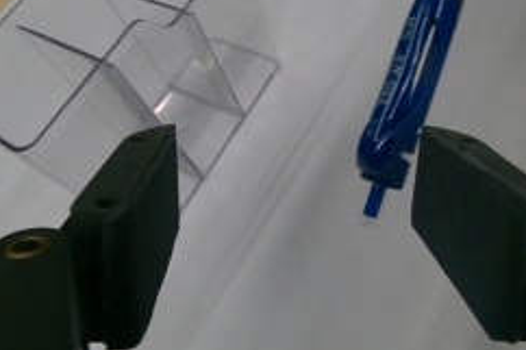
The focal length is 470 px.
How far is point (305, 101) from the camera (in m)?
0.260
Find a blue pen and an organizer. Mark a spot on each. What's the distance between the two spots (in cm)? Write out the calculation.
Blue pen: at (418, 57), depth ≈ 11.5 cm
Organizer: at (127, 48), depth ≈ 17.2 cm
Offset in the image plane ≈ 8.9 cm
Depth offset = 17.2 − 11.5 = 5.7 cm
Distance = √(offset in the image plane² + depth offset²) = √(8.9² + 5.7²) = 10.6 cm
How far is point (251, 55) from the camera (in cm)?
24.5
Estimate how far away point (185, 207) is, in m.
0.248
